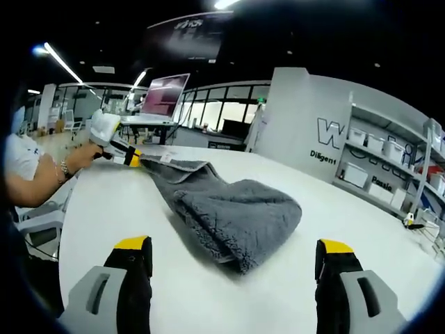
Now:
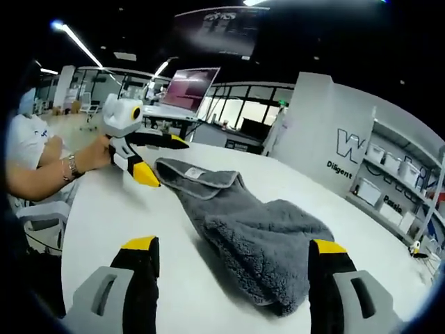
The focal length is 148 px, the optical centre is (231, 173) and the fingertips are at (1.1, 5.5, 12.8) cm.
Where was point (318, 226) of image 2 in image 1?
[281, 197]
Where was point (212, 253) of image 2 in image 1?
[180, 221]
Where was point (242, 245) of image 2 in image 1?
[199, 207]
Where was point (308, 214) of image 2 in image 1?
[271, 188]
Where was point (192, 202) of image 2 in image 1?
[167, 187]
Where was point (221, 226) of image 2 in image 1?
[183, 196]
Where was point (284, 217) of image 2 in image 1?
[246, 192]
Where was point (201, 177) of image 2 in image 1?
[172, 162]
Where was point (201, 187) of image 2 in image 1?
[174, 173]
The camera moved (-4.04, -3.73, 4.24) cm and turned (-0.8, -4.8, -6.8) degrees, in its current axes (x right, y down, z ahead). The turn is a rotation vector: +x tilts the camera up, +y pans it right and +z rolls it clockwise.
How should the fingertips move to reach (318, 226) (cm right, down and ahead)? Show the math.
Same point in image 1: (281, 197)
Lens distortion: too large to triangulate
Estimated depth ≈ 20.3 cm
Right of the camera ≈ 14.5 cm
Down from the camera ≈ 8.8 cm
Offset = (right, down, depth) − fingertips = (14.5, 8.8, 20.3) − (1.1, 5.5, 12.8) = (13.4, 3.3, 7.5) cm
Between the fingers? no
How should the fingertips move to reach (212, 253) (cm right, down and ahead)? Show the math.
Same point in image 1: (180, 221)
Lens distortion: too large to triangulate
Estimated depth ≈ 17.1 cm
Right of the camera ≈ -2.5 cm
Down from the camera ≈ 10.5 cm
Offset = (right, down, depth) − fingertips = (-2.5, 10.5, 17.1) − (1.1, 5.5, 12.8) = (-3.6, 5.0, 4.3) cm
Between the fingers? no
